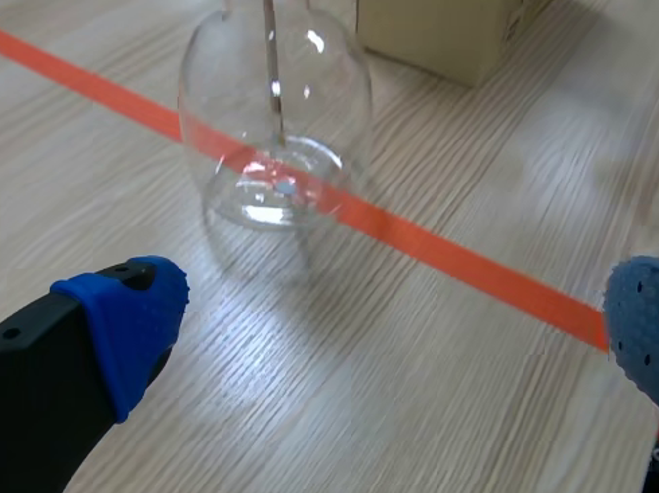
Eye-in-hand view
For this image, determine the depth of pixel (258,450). 8.1 inches
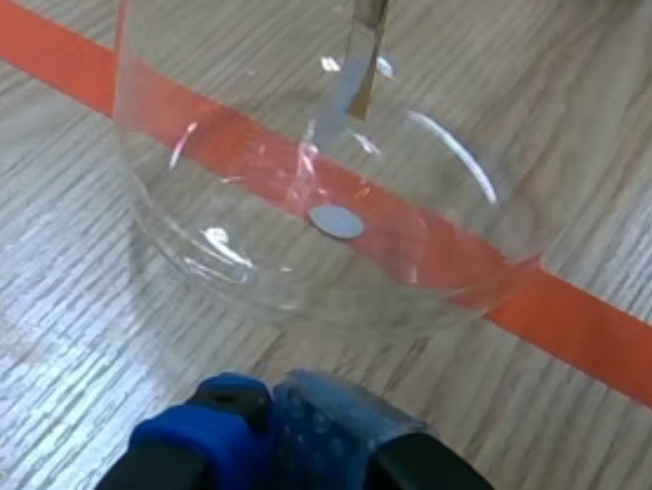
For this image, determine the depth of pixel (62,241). 7.7 inches
